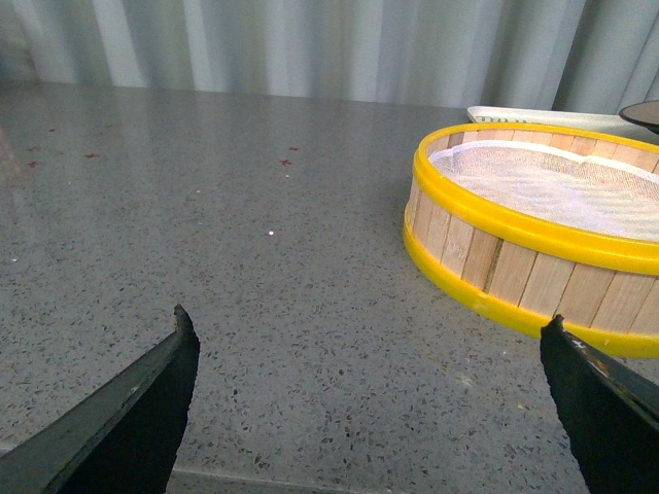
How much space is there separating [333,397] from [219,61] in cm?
70.4

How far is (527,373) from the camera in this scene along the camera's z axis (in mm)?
209

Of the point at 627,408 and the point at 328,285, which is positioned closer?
the point at 627,408

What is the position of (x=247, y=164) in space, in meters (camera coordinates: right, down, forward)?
(-0.088, -0.096, 0.443)

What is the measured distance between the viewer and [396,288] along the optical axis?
26.5cm

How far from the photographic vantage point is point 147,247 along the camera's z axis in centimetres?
29.3

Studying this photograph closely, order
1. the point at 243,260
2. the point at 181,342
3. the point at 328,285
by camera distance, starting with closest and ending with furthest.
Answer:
1. the point at 181,342
2. the point at 328,285
3. the point at 243,260

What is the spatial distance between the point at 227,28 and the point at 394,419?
0.725 metres

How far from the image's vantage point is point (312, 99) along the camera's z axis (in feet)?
2.425

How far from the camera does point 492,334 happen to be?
9.12 inches

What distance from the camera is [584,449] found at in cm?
8.5

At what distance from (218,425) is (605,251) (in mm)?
196

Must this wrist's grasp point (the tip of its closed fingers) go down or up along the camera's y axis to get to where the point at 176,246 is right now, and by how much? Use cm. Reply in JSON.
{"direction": "up", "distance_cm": 2.6}

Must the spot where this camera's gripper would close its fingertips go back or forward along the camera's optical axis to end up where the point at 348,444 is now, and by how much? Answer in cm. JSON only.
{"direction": "forward", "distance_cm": 7.0}

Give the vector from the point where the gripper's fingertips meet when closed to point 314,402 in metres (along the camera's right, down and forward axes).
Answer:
(-0.016, 0.047, 0.086)

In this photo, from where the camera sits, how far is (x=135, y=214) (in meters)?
0.335

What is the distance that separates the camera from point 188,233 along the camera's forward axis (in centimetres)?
31.3

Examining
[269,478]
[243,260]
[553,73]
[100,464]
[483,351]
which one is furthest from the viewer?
[553,73]

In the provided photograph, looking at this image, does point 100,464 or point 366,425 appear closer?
point 100,464

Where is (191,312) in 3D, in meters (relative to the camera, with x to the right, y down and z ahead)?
(-0.080, 0.034, 0.237)

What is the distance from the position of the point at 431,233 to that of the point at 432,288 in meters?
0.036

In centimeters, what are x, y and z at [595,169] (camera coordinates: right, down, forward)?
(23.8, -7.5, 36.3)

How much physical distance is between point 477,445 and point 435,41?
2.266 ft

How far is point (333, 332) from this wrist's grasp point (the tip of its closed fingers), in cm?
12.7

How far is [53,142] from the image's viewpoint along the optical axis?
482 millimetres

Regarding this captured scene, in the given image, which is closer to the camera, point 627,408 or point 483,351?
point 627,408

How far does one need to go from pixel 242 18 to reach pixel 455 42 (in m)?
0.360
